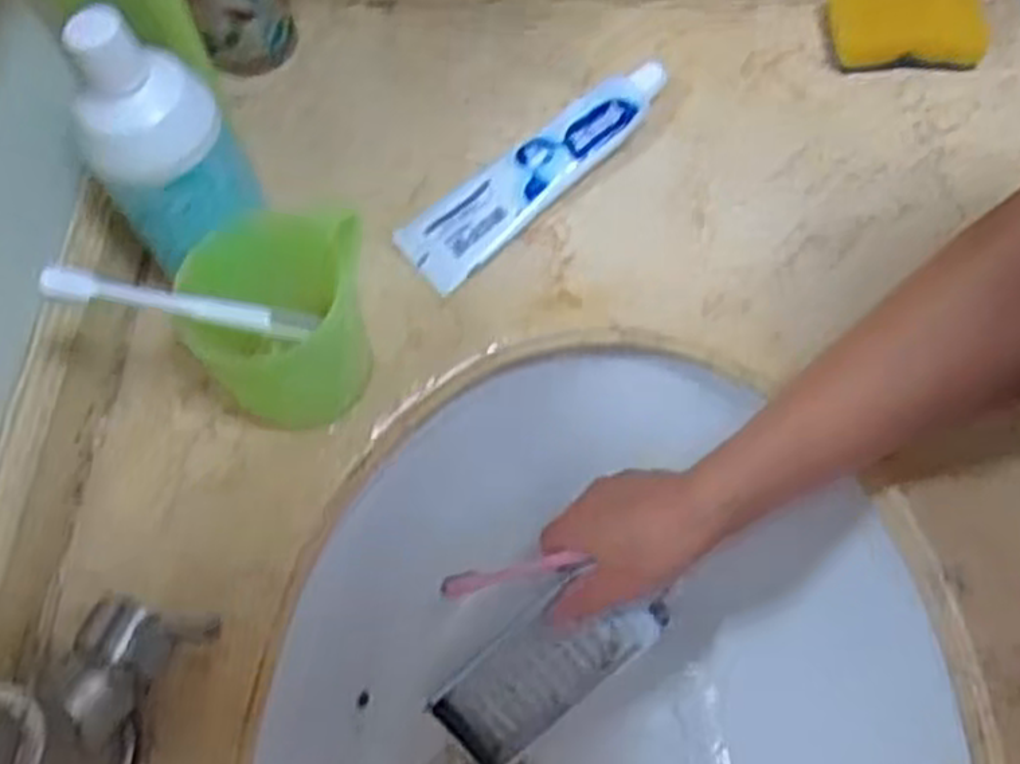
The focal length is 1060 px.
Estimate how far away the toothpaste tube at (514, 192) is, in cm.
64.4
